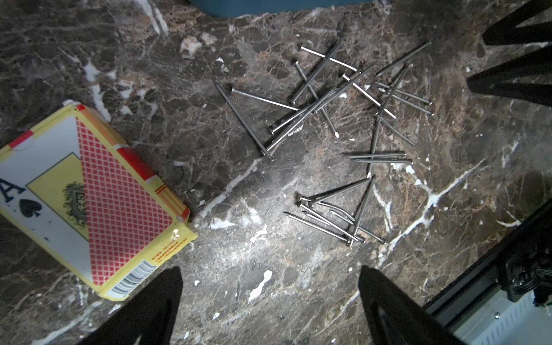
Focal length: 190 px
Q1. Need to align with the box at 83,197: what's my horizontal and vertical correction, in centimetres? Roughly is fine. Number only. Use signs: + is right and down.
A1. -11, -2

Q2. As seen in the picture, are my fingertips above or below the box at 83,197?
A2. below

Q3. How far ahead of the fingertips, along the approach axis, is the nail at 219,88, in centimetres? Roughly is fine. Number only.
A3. 10

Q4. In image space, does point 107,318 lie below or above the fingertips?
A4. below

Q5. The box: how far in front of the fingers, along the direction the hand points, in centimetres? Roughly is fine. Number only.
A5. 4

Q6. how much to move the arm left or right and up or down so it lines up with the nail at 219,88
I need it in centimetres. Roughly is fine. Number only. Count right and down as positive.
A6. -4, -7

